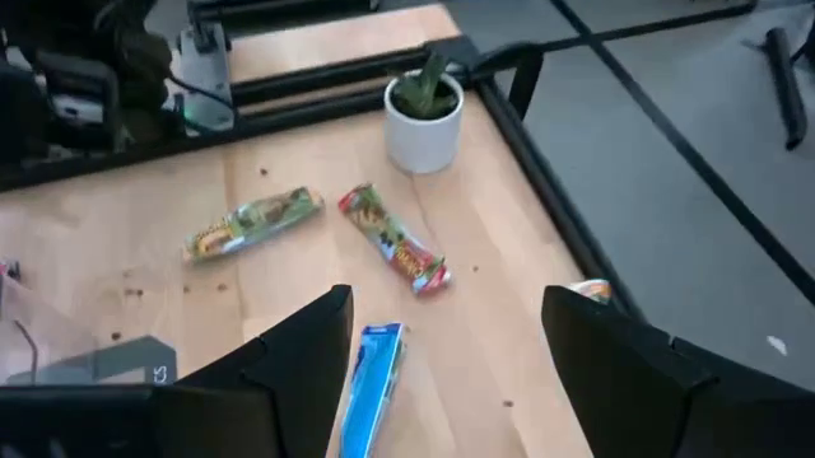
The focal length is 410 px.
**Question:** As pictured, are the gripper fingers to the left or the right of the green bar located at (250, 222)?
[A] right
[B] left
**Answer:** A

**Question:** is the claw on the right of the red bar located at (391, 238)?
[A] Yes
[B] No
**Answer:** A

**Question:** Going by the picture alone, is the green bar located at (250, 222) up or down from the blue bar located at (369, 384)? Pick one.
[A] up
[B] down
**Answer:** A

